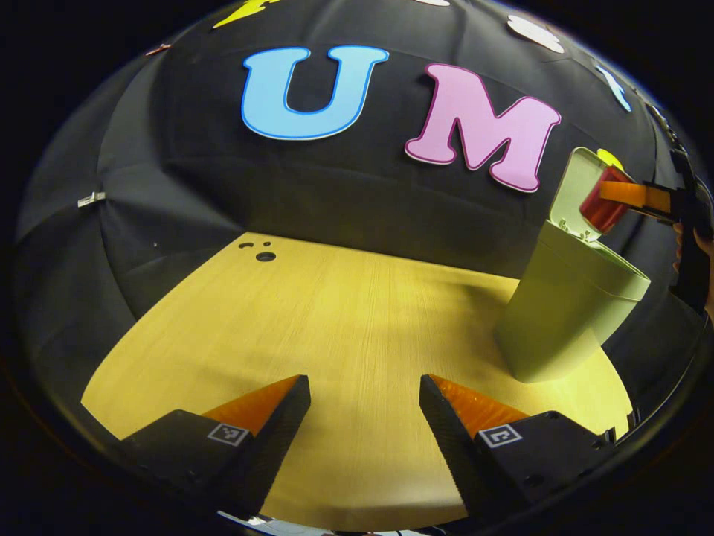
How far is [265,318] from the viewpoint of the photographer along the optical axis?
0.40m

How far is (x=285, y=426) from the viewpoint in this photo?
96mm

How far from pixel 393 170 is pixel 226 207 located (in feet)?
1.56

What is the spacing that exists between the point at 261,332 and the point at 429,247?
1.617ft

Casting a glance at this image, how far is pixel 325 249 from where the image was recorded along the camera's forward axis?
27.19 inches

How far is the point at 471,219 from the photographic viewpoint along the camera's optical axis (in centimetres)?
55.6

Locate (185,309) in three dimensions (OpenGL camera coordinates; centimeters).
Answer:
(-33.9, -8.9, -37.5)

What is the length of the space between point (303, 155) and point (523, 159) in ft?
1.74

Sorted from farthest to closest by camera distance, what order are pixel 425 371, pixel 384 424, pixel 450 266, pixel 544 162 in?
1. pixel 450 266
2. pixel 544 162
3. pixel 425 371
4. pixel 384 424

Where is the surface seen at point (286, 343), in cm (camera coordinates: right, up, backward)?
(-11.6, -14.0, -36.1)

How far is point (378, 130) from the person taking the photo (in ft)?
1.44

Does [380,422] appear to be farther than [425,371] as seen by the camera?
No

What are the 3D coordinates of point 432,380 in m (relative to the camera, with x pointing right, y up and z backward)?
(0.049, -0.084, -0.135)

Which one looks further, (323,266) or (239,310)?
(323,266)

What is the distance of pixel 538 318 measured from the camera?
1.024 feet

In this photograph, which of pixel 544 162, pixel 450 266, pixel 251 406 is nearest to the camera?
pixel 251 406

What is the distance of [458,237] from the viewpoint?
60.2 cm

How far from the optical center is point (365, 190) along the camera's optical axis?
1.790 ft

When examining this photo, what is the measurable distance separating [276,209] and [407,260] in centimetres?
41.7

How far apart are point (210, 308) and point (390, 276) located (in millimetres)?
436

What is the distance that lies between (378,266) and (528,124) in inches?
23.45

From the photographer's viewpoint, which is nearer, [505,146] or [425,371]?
[425,371]

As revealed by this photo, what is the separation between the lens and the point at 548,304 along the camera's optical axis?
291 mm
